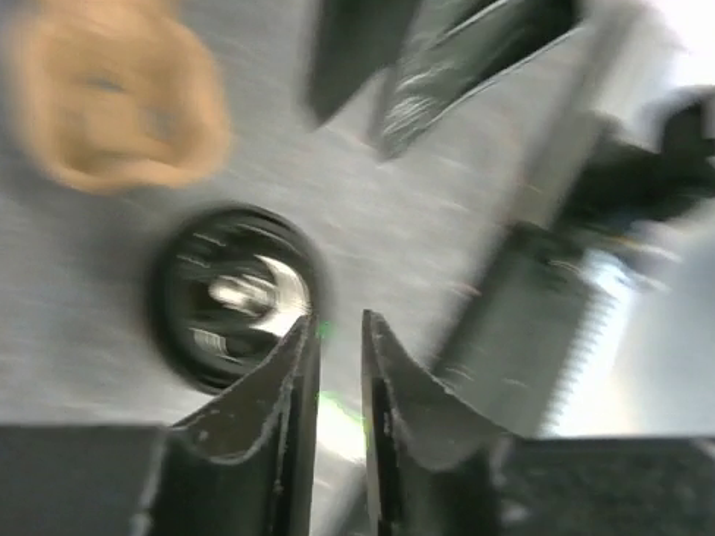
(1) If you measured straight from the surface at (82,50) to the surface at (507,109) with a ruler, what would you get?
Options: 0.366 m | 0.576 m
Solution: 0.366 m
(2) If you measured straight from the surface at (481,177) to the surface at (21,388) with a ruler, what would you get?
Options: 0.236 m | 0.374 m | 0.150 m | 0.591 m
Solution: 0.374 m
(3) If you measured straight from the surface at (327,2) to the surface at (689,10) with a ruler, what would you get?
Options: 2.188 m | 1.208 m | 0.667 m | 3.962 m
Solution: 0.667 m
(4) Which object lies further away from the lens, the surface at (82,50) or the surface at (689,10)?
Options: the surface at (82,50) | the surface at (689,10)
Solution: the surface at (689,10)
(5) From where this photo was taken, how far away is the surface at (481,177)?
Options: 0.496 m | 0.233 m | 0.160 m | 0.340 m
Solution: 0.496 m
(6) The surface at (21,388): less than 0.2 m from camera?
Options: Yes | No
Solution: No
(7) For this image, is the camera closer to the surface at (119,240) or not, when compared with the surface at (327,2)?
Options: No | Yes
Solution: No
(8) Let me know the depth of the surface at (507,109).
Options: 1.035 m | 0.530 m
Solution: 0.530 m
